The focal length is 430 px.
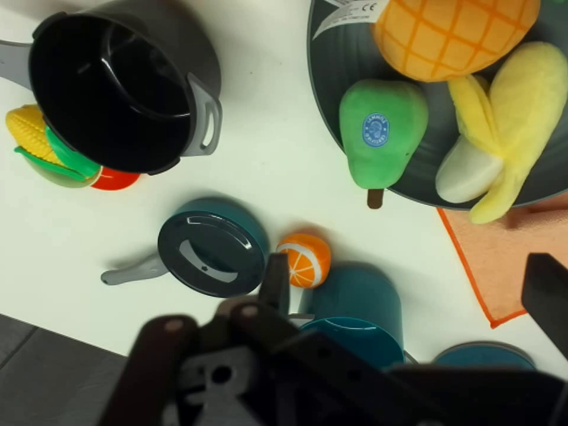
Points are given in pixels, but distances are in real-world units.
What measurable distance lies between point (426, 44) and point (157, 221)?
33.5 centimetres

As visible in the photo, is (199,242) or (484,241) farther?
(199,242)

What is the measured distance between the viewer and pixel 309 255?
41.0 centimetres

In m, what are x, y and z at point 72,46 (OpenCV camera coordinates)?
(-0.153, -0.122, 0.331)

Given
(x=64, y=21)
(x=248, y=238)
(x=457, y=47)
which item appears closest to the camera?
(x=457, y=47)

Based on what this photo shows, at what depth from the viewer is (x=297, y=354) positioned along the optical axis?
91 mm

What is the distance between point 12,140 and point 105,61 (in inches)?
6.15

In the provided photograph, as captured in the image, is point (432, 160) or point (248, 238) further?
point (248, 238)

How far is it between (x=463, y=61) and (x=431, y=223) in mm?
190

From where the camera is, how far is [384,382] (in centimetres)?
8.1

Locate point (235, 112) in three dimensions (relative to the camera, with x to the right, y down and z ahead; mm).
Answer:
(-42, -87, 383)

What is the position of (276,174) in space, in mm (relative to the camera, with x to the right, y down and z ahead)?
(-7, -36, 410)

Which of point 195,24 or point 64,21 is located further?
point 195,24

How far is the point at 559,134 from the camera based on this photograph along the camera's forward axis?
32.2 centimetres

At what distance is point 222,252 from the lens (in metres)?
0.437

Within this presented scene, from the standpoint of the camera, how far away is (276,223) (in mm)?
442

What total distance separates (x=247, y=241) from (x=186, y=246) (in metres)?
0.063

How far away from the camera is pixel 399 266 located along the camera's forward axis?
1.445ft

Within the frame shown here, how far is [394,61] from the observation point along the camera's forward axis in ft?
0.855

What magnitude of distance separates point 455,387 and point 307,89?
0.997 feet

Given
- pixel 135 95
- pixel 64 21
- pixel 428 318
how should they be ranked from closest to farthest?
pixel 64 21
pixel 135 95
pixel 428 318

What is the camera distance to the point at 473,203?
330mm

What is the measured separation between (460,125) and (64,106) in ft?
0.966
